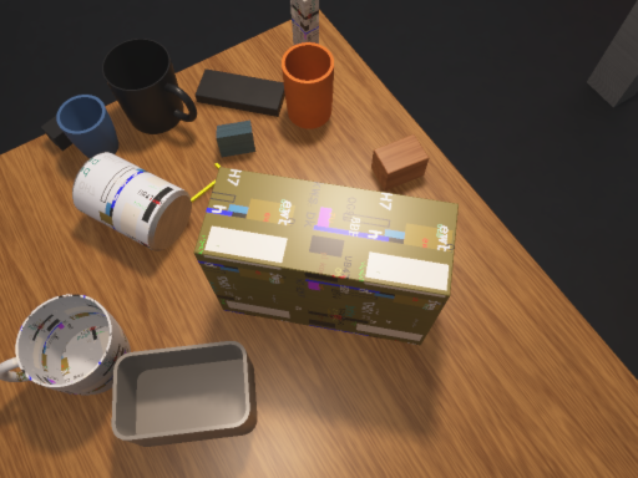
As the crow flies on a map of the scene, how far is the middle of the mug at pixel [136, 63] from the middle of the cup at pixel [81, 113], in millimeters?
82 millimeters
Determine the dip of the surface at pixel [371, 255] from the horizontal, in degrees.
0°
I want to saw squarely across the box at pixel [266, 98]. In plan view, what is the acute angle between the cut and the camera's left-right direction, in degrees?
76°
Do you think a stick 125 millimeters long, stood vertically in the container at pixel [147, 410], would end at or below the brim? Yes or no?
no
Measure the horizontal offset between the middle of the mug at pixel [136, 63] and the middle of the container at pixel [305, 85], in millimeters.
197 millimeters
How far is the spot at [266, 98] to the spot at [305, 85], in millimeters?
95 millimeters
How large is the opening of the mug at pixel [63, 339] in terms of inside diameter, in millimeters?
84 millimeters
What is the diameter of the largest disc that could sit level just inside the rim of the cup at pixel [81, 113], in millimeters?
48 millimeters
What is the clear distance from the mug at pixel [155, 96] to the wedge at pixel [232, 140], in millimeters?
28 millimeters
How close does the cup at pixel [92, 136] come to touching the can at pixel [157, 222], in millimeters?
27 millimeters
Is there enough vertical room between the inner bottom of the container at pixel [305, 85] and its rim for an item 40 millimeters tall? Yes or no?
yes
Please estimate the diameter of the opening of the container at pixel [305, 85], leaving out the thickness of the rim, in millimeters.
53 millimeters
